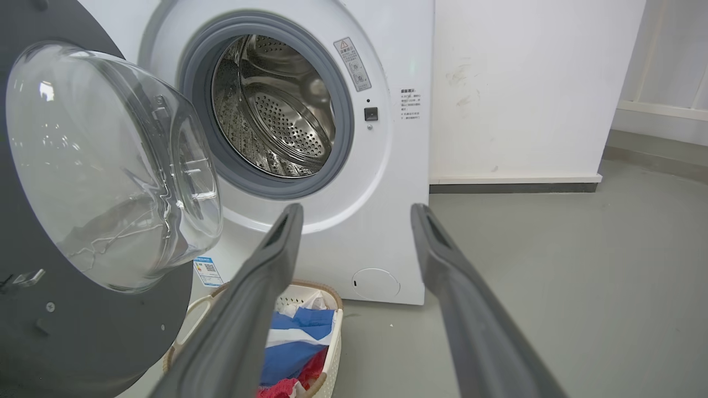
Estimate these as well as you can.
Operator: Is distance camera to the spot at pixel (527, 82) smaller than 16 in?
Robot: Nope
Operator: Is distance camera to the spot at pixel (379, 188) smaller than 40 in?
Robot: Yep
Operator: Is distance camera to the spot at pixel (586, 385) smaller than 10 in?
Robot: Nope
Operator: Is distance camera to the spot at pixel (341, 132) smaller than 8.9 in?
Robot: Nope
